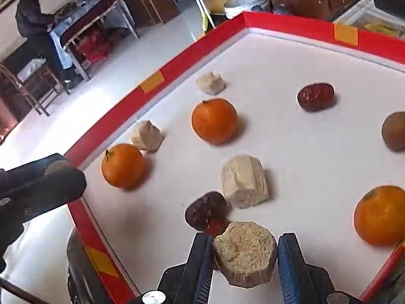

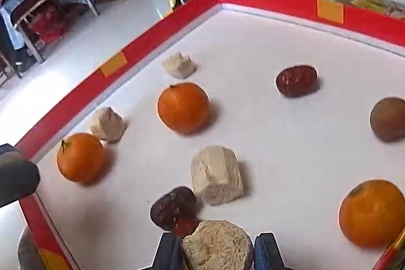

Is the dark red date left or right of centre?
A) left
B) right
B)
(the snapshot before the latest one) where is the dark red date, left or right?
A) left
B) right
B)
